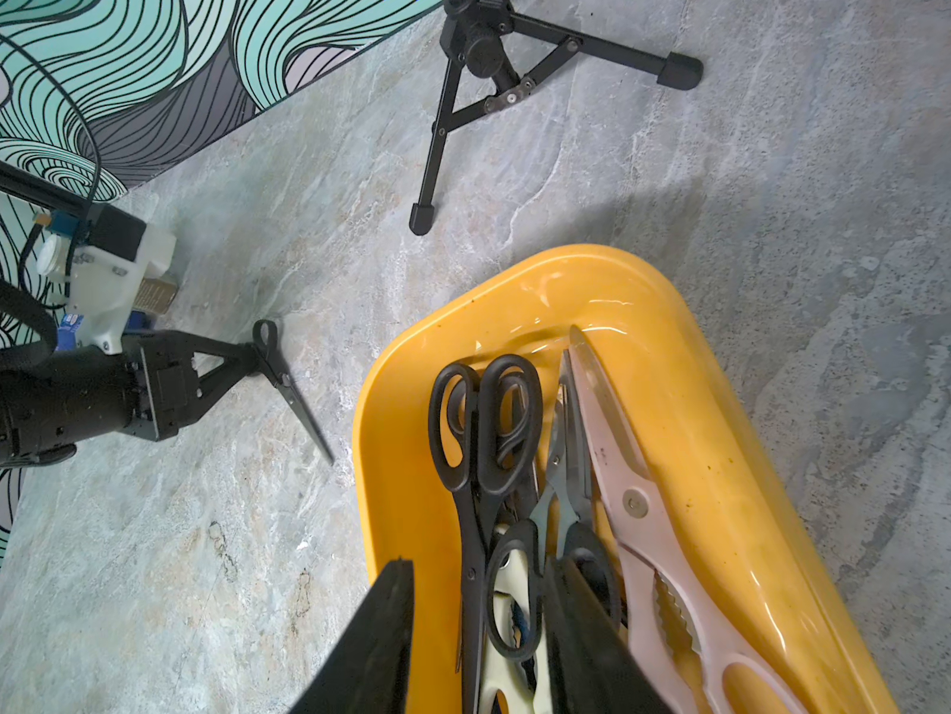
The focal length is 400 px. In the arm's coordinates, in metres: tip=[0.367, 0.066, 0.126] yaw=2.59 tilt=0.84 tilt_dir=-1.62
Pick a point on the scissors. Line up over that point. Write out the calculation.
Scissors: at (632, 497)
Spot straight below the gripper: (573, 525)
Gap right in the picture ≈ 0.024 m
Gap up in the picture ≈ 0.012 m
Picture right, in the arm's axes = (cos(yaw), sin(yaw)) = (cos(2.59), sin(2.59)) = (-0.852, 0.524)
Picture up, in the arm's axes = (-sin(yaw), cos(yaw)) = (-0.524, -0.852)
Move = gap right · picture right + gap up · picture up = 0.024 · (-0.852, 0.524) + 0.012 · (-0.524, -0.852) = (-0.027, 0.002) m
Goal = tip + move = (0.367, 0.066) + (-0.027, 0.002) = (0.340, 0.068) m
Length of the move = √((-0.027)² + 0.002²) = 0.027 m
Already lined up (within 0.02 m)? 0.027 ≥ 0.02, so no
